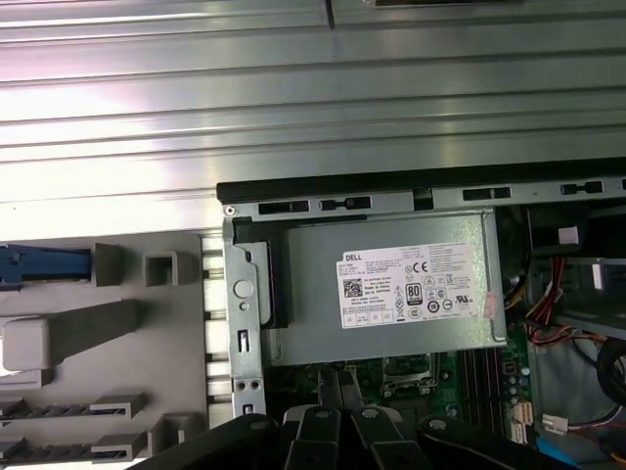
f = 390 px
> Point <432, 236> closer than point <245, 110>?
Yes
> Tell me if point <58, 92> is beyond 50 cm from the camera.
No
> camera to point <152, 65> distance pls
Around 38.2 cm
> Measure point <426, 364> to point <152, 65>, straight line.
Around 39.1 cm
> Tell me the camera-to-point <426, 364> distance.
Around 34.9 cm
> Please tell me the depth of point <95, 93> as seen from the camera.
Around 37.9 cm
